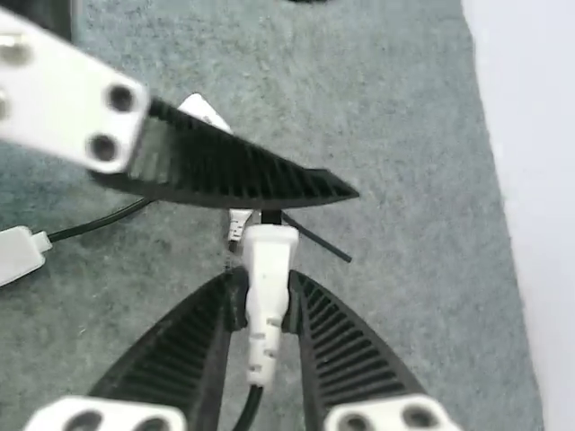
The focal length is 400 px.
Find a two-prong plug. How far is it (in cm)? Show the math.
Position in the image: (267, 269)
Endpoints: (252, 385), (272, 224)
Span in the image = √((272 − 252)² + (385 − 224)²) = 162 px
True span ≈ 4.8 cm
Distance from the camera = focal length × true span / span in the image = 400 × 4.8 / 162 = 11.9 cm
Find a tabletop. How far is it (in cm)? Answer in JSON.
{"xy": [404, 136], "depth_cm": 41.7}
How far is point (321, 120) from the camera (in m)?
0.372
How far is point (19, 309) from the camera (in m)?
0.253
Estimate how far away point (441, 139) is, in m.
0.442
